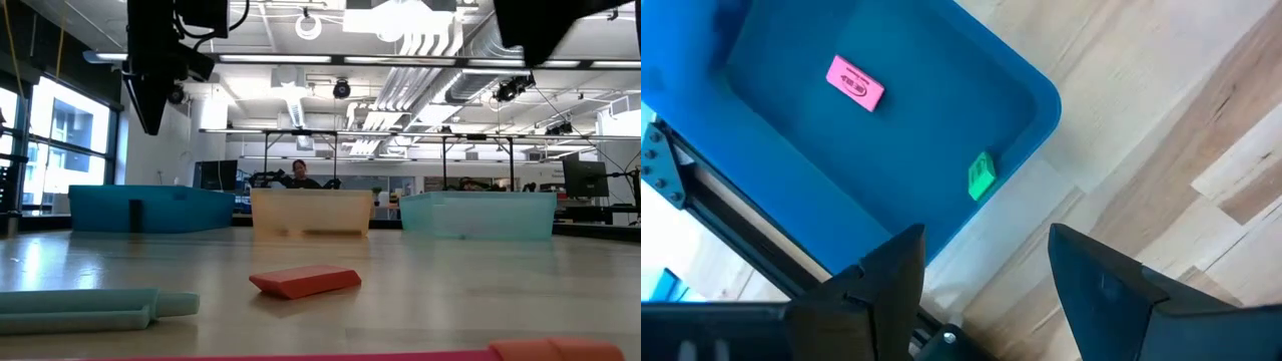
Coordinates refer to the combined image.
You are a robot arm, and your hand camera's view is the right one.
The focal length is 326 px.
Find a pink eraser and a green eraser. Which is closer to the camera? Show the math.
Pink eraser: pixel (854, 82), depth ≈ 24.8 cm
Green eraser: pixel (982, 175), depth ≈ 20.8 cm
Comparison: 20.8 < 24.8
Closer: green eraser
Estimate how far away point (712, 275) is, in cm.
35.4
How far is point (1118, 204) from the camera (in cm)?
23.2
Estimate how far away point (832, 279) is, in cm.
6.7
